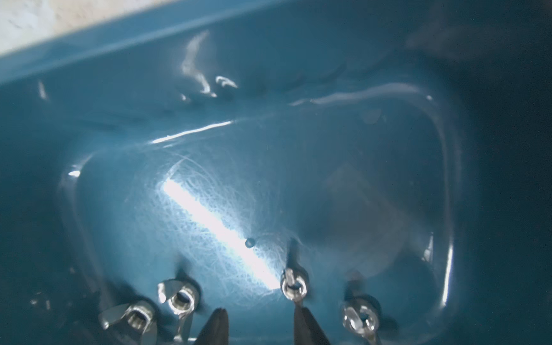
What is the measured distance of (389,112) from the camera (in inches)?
4.20

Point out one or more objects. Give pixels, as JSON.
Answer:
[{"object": "storage box", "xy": [258, 53]}]

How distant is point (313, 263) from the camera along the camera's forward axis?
124 millimetres

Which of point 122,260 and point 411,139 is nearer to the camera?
point 411,139

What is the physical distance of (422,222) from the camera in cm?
11.7

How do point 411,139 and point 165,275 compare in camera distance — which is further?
point 165,275

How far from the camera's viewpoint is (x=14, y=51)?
115 millimetres

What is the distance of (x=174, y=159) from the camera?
118 mm

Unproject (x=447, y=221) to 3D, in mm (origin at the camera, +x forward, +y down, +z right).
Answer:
(116, 24, 89)

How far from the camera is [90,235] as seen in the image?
0.414 feet

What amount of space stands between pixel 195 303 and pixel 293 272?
0.223 ft

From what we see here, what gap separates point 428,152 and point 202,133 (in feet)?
0.377

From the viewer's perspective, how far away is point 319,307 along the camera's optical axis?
129mm

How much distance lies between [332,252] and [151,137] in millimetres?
118

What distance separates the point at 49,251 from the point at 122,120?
80 millimetres

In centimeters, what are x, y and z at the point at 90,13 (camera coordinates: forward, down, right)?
(10.9, -7.6, -9.6)

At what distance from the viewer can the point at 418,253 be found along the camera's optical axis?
0.120 m
